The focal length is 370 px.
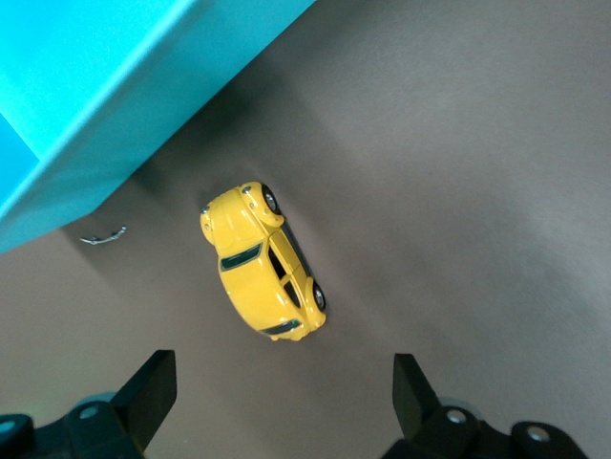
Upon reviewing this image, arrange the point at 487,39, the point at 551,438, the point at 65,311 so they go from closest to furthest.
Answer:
the point at 551,438 → the point at 487,39 → the point at 65,311

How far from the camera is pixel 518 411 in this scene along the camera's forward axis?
0.789 feet

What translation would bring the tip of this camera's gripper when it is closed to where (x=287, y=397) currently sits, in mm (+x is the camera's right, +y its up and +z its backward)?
(-5, -62, -116)

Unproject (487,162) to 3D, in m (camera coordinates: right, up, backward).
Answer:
(0.097, 0.039, -0.199)

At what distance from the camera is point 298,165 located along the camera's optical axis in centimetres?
22.3

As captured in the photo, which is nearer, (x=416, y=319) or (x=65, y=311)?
(x=416, y=319)

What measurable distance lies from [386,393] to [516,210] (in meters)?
0.15

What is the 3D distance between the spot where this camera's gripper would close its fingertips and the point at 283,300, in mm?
55

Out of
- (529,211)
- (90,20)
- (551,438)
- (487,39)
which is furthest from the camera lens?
(90,20)

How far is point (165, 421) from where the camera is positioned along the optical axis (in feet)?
1.04

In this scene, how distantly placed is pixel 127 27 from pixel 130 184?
0.317 ft

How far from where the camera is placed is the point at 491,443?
0.10 metres

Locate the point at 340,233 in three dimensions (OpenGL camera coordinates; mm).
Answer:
(20, 0, -231)

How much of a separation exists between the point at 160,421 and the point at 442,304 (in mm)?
169

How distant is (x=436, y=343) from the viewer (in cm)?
23.9

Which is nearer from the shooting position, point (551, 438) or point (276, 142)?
point (551, 438)

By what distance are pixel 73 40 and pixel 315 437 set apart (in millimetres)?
323

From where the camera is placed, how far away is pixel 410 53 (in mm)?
191

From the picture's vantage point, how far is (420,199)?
0.21 m

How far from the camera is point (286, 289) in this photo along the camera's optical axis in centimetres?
21.7

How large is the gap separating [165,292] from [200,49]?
18.7 centimetres

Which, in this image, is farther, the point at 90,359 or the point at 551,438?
the point at 90,359

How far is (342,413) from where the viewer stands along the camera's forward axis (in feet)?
0.90

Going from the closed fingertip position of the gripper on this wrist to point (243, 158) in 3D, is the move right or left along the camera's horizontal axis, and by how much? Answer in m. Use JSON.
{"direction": "left", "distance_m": 0.030}

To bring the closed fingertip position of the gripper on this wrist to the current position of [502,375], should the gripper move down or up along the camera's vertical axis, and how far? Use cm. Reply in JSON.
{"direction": "down", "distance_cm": 2.8}

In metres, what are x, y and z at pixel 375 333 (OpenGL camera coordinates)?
(0.045, -0.066, -0.247)

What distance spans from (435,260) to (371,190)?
0.06 meters
